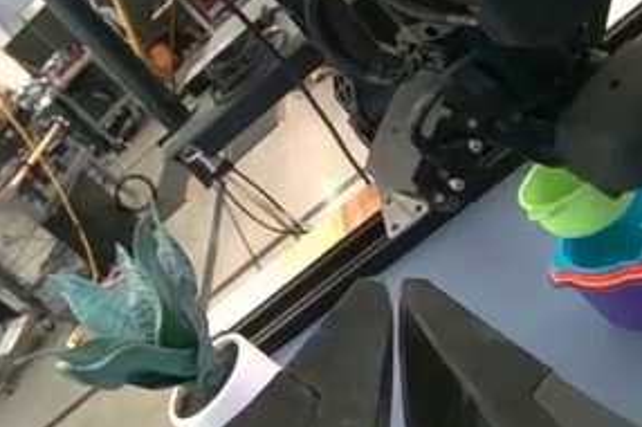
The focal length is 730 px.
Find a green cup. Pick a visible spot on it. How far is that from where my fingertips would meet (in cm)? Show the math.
Where the fingertips would meet: pixel (394, 309), depth ≈ 11.0 cm
Green cup: pixel (573, 210), depth ≈ 40.1 cm
Forward = object depth − fingertip depth = 40.1 − 11.0 = 29.1 cm
Right of the fingertips ≈ 12.6 cm
Down from the fingertips ≈ -0.4 cm
Total distance = √(forward² + right² + down²) = √(29.1² + 12.6² + (-0.4)²) = 31.7 cm
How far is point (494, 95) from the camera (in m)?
0.319
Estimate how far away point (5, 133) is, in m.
4.630
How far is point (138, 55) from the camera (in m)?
1.112
